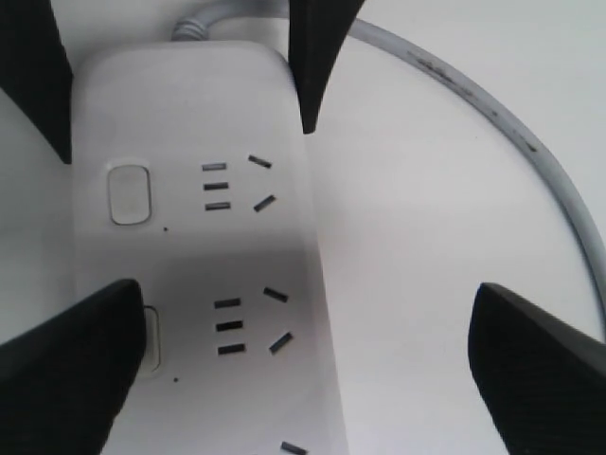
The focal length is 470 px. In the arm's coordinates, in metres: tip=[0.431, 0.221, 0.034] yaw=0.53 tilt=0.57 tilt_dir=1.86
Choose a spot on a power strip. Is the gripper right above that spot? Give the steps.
Power strip: at (192, 194)
Where the gripper would land: (297, 334)
Offset right in the image ≈ -0.031 m
Offset up in the image ≈ 0.039 m
Image right, in the arm's axes = (cos(yaw), sin(yaw)) = (cos(0.53), sin(0.53)) = (0.863, 0.506)
Image up, in the arm's axes = (-sin(yaw), cos(yaw)) = (-0.506, 0.863)
Move = offset right × image right + offset up × image up = -0.031 × (0.863, 0.506) + 0.039 × (-0.506, 0.863) = (-0.046, 0.018) m
Goal = tip + move = (0.431, 0.221) + (-0.046, 0.018) = (0.385, 0.239) m
Length of the move = √((-0.046)² + 0.018²) = 0.049 m
Lined up (within 0.02 m)? 0.049 ≥ 0.02, so no
